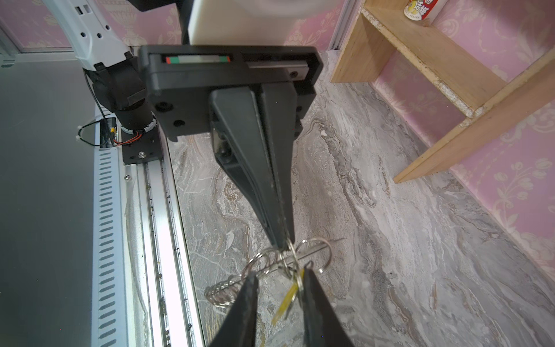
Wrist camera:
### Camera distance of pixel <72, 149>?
392 mm

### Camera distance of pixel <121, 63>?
325 mm

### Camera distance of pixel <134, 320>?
285 mm

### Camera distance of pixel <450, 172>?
564 mm

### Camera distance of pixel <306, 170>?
473 mm

